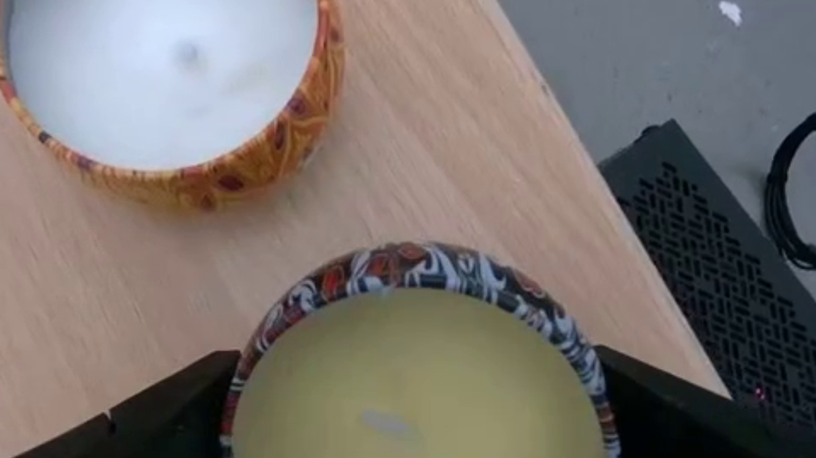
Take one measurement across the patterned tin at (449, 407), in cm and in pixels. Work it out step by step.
True span ≈ 5.6 cm
Edge pixels: (227, 407), (610, 407)
Apparent span = 610 − 227 = 383 px
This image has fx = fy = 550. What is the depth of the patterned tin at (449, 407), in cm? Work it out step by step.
Distance = focal length × true span ÷ apparent span = 550 × 5.6 ÷ 383 = 8.0 cm
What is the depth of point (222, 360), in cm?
9.6
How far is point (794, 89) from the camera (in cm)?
116.5
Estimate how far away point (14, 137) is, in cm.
12.8
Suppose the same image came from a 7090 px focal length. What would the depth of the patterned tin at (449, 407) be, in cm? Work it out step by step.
Distance = focal length × true span ÷ apparent span = 7090 × 5.6 ÷ 383 = 103.7 cm
